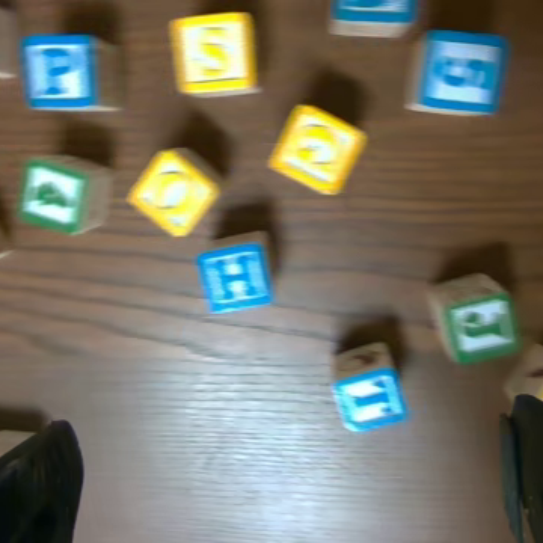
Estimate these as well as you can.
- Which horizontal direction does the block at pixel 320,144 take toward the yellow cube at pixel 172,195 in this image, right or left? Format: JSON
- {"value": "left"}
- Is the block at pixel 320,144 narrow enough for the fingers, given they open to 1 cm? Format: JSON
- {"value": false}
